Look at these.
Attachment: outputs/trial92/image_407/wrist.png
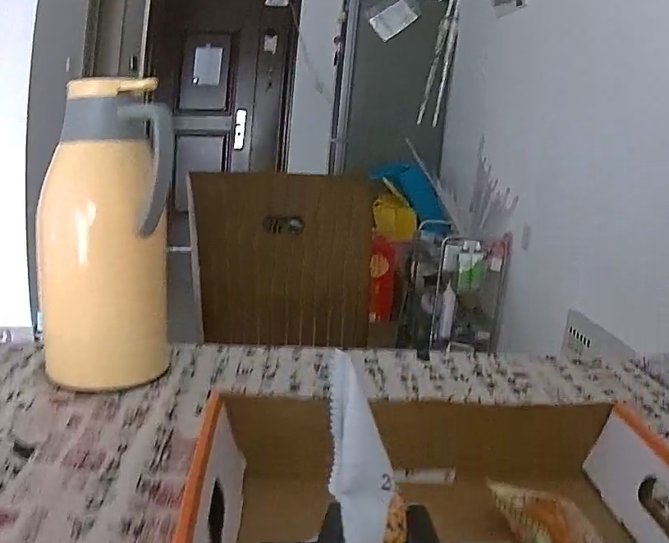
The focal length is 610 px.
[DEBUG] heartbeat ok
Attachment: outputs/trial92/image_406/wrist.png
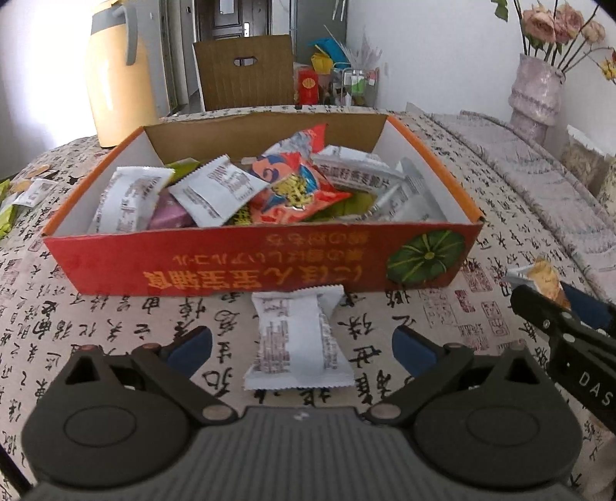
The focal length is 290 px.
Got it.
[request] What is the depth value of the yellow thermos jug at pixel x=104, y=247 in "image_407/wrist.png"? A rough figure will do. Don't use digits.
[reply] five hundred fifty-five millimetres
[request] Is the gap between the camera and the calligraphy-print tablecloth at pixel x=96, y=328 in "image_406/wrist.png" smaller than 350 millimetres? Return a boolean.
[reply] true
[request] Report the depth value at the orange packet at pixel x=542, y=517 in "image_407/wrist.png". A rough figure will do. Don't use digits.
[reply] three hundred seventy-one millimetres
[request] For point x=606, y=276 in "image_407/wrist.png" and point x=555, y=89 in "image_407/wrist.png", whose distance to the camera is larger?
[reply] point x=555, y=89 in "image_407/wrist.png"
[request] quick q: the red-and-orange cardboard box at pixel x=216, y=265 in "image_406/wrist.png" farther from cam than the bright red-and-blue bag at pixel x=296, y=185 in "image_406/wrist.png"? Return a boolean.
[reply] false
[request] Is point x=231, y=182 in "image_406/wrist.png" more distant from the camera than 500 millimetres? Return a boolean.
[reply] false
